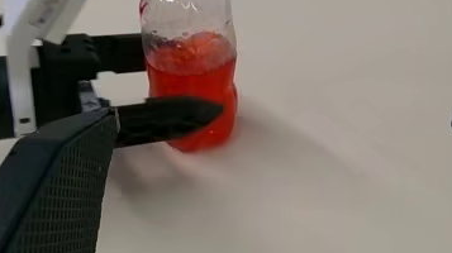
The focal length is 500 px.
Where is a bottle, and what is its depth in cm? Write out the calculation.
Pixel: (185, 6)
Endpoints: (142, 39), (234, 27)
Apparent size = √((234 − 142)² + (39 − 27)²) = 93 px
True size ≈ 5.7 cm
Depth = focal length × true size ÷ apparent size = 500 × 5.7 ÷ 93 = 30.6 cm
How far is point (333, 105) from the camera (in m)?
0.390
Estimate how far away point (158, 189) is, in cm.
31.4
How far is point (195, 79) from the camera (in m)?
0.309
